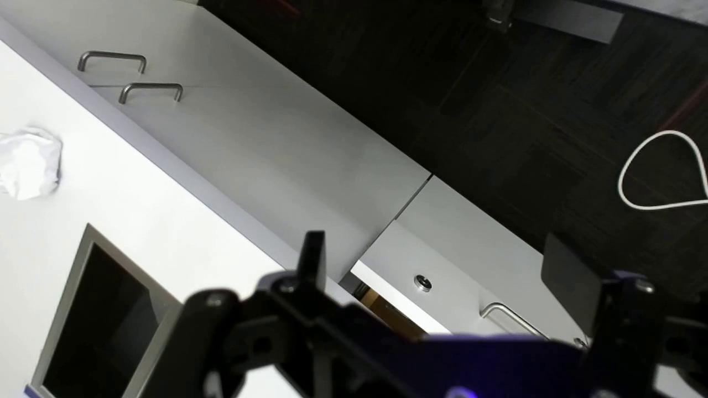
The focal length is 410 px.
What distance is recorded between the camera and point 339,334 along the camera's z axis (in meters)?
0.09

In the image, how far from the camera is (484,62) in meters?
1.04

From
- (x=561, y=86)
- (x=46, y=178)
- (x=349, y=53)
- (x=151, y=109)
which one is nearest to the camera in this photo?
(x=46, y=178)

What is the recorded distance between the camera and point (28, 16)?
0.60 m

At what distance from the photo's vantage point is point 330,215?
60.2 centimetres

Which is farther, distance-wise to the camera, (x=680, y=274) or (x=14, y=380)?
(x=680, y=274)

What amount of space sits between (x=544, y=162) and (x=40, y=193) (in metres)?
1.04

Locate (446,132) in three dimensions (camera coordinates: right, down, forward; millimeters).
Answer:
(243, -186, 1114)

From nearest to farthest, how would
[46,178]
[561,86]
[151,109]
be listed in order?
1. [46,178]
2. [151,109]
3. [561,86]

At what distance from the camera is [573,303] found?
0.454 feet

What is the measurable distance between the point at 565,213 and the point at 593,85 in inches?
12.70

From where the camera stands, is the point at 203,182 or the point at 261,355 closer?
the point at 261,355

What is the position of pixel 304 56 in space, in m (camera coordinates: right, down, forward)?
(-0.156, -0.421, 1.189)

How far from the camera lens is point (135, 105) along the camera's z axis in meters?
0.56

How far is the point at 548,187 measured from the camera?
1.06 m

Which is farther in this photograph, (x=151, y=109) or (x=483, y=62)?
(x=483, y=62)

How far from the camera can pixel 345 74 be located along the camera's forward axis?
3.824ft

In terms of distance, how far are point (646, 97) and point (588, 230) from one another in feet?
1.14

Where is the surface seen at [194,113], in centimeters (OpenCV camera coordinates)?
(-25.4, -13.6, 63.2)

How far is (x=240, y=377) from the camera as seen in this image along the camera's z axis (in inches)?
4.35

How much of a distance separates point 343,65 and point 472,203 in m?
0.54

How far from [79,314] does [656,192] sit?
1209mm

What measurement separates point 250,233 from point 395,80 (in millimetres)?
796
